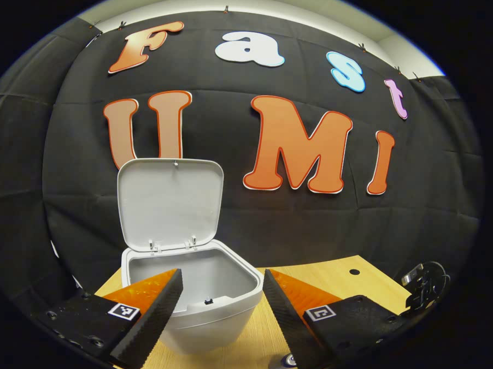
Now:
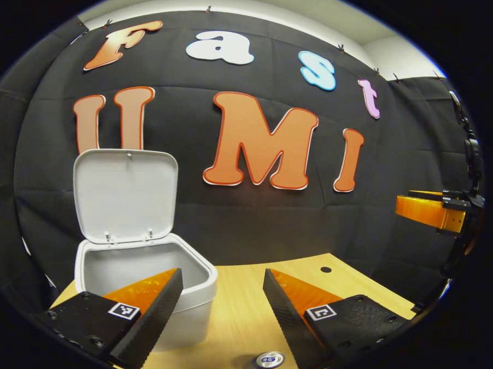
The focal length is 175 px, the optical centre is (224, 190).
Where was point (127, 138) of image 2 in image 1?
[165, 143]
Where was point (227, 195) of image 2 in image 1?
[266, 199]
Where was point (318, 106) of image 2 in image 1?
[351, 109]
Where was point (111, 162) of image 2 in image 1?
[157, 172]
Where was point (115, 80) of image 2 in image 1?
[146, 83]
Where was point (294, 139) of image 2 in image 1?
[330, 143]
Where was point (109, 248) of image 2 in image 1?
[152, 255]
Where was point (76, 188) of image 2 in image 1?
[120, 197]
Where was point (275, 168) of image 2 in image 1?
[313, 172]
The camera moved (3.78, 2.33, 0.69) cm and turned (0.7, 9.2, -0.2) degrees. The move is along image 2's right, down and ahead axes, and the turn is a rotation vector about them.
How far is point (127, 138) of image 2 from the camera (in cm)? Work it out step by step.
Same point in image 1: (165, 143)
Lens distortion: too large to triangulate
Depth ≈ 43.3 cm
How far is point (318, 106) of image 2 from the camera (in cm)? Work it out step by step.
Same point in image 1: (351, 109)
Lens distortion: too large to triangulate
Depth ≈ 53.1 cm
